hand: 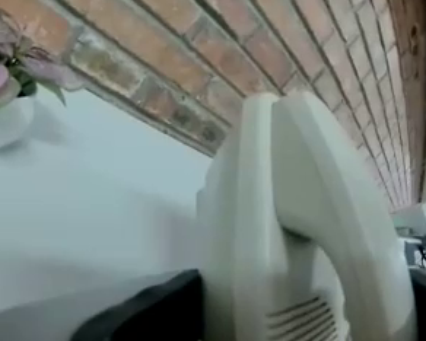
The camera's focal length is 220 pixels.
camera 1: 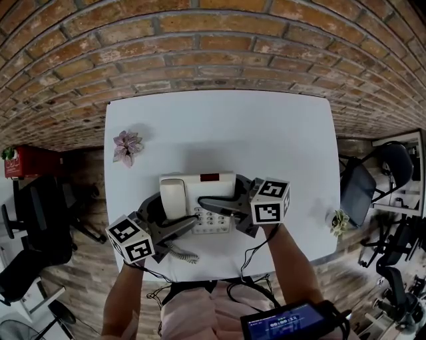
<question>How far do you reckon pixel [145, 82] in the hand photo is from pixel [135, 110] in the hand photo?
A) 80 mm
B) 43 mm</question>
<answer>B</answer>
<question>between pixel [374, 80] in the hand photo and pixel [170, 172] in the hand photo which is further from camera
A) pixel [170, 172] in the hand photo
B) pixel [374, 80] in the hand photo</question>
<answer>B</answer>
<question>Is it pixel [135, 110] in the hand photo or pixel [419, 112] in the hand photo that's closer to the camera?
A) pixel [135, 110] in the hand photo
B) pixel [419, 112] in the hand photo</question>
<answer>A</answer>
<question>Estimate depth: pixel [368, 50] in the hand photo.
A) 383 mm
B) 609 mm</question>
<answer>A</answer>
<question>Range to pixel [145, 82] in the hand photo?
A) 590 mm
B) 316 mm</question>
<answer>B</answer>
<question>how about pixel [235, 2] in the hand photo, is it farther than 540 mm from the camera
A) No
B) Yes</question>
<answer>A</answer>
